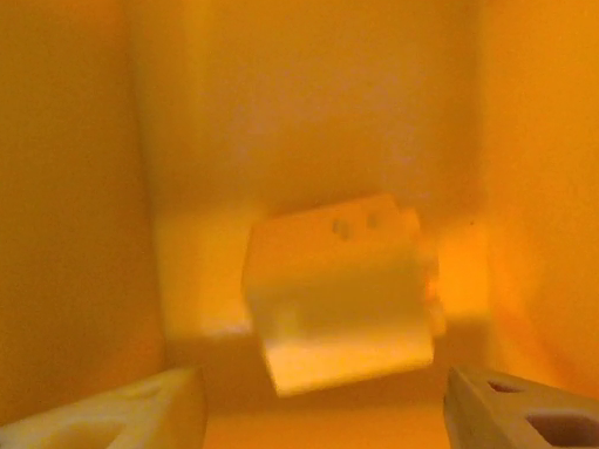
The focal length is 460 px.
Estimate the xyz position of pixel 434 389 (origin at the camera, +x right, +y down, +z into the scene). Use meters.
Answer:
(0.040, 0.049, 0.136)

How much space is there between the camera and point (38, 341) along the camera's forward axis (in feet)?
0.28

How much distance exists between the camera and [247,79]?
12.5 centimetres

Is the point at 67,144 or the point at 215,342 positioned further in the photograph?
the point at 215,342

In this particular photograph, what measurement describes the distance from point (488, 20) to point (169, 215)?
101 mm

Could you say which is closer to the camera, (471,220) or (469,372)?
(469,372)

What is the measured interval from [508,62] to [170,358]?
4.83 inches

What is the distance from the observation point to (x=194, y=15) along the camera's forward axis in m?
0.12

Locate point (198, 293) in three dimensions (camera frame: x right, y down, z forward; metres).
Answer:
(-0.029, 0.020, 0.136)

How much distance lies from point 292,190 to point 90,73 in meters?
0.06

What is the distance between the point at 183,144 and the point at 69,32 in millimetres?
38

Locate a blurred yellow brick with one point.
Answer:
(340, 293)

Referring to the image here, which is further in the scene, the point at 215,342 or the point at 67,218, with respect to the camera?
the point at 215,342

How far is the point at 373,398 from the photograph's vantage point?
0.14 m

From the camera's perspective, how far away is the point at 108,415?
72 mm

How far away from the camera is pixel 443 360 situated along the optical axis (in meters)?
0.13

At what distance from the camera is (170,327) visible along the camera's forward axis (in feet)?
0.45

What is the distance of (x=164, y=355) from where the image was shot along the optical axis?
136 millimetres
